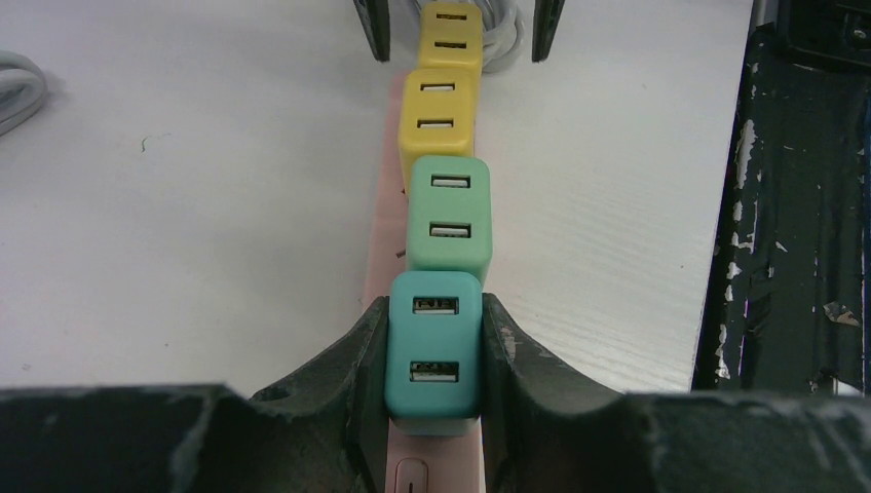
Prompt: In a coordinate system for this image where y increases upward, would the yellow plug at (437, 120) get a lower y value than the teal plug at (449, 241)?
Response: No.

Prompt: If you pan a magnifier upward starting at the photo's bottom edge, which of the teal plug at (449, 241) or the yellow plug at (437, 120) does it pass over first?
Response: The teal plug.

